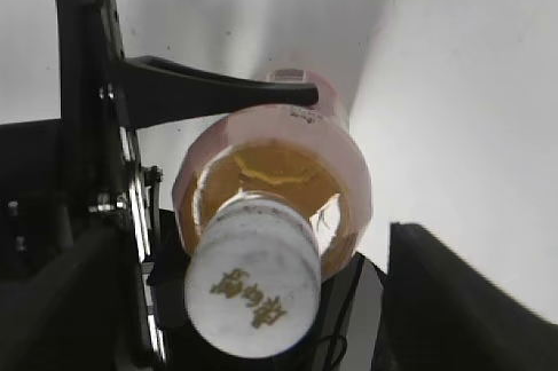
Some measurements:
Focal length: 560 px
left/right + up/down from the gripper axis to the cap located at 253,289
Answer in a sentence.
=> Correction is 0.0 cm left and 0.5 cm down.
